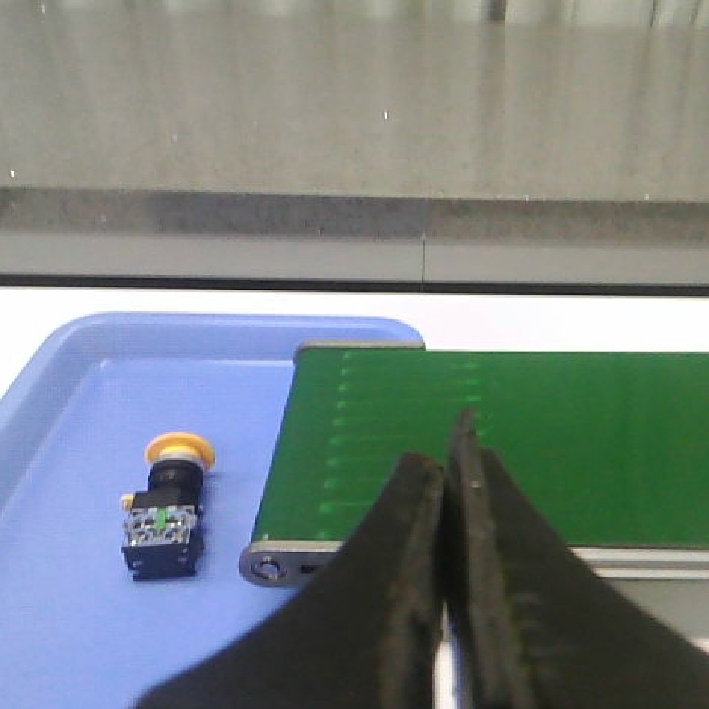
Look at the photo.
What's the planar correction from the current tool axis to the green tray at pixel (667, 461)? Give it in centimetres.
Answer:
Move 11.6 centimetres right and 12.2 centimetres down.
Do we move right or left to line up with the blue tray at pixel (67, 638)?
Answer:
Pretty sure it's left.
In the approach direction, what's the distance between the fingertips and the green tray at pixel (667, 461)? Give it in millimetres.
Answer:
I'd say 234 millimetres.
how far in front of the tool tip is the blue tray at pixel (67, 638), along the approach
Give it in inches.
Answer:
7.6 inches or so.
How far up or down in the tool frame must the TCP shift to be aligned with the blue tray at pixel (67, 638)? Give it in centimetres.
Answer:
Move the gripper 19.3 centimetres down.
